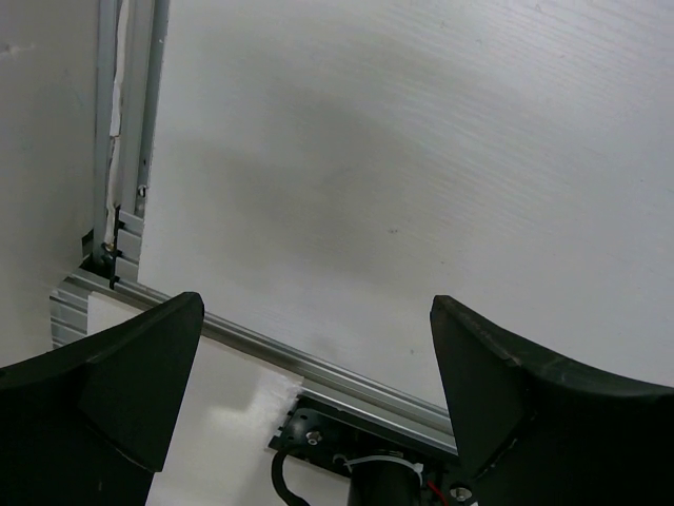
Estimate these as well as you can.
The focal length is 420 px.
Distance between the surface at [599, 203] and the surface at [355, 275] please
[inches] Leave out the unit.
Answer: 5.8
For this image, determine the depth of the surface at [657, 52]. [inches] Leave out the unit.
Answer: 7.0
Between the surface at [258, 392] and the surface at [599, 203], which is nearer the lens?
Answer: surface at [599, 203]
